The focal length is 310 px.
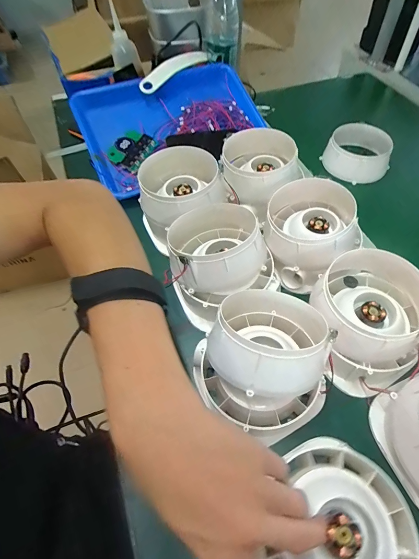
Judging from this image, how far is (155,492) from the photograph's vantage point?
6.81 inches

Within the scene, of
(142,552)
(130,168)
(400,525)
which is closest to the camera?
(400,525)

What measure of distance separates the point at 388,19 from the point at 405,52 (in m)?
0.090

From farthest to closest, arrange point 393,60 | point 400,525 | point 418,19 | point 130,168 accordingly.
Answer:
point 393,60 > point 418,19 > point 130,168 > point 400,525

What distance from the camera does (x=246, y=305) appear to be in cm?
36.0

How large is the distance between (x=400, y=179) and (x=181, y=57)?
0.762 meters

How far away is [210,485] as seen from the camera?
0.173 m

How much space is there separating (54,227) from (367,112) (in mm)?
984

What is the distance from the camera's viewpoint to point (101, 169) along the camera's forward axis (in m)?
0.571

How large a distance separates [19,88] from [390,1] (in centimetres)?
233.0

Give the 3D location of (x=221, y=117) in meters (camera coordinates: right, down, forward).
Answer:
(0.027, -0.324, 0.633)

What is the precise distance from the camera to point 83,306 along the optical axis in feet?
0.733

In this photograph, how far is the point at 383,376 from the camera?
1.107 feet

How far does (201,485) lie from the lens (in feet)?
0.566

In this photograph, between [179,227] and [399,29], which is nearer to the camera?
[179,227]

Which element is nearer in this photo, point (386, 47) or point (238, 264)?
point (238, 264)

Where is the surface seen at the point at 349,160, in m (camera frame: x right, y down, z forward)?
(0.269, -0.226, 0.570)

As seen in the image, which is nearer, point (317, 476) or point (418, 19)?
point (317, 476)

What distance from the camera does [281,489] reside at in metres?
0.197

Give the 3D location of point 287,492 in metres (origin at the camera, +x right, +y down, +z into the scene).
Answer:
(0.053, 0.145, 0.199)

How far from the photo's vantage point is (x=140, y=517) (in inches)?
11.58

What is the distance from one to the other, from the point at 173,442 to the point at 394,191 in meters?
1.114

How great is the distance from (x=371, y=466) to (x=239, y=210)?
33.1cm
